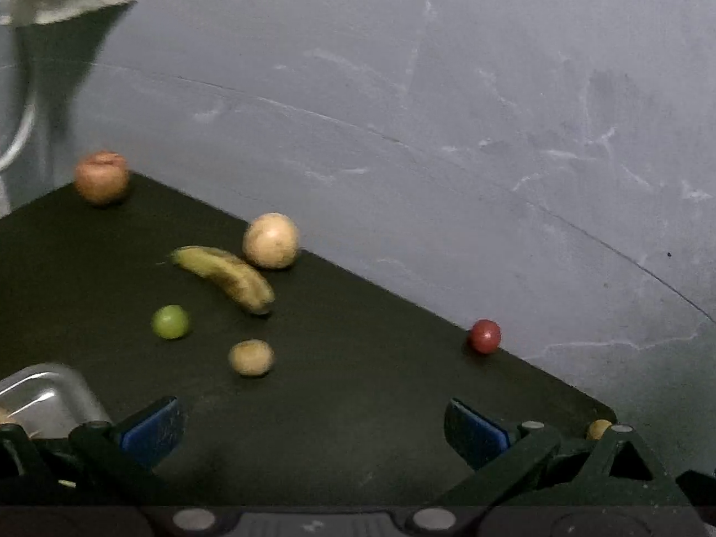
- To stop the spotted banana from being pushed sideways into the red apple, which side of the spotted banana should a stopper go on, left or right, as the camera sees it?
- left
- If the tan round fruit at (270, 240) stays put and the red apple is nudged sideways toward it, is the red apple nudged left or right?
- right
- If a sorter got both items wrong, which would it have put in the 'small' bin: the red apple or the green grape at (170, 320)?
- the red apple
- To pan the camera from the red ball-like fruit at (484, 336) toward the tan round fruit at (270, 240), which way should it turn, right or left?
- left
- Sweeping sideways from the photo's centre, which direction gets you to the edge without ever passing the spotted banana, right or left?
- right
- When resizing the outline of the red apple to match the red ball-like fruit at (484, 336), would a scale factor below 1 be an error?
- no
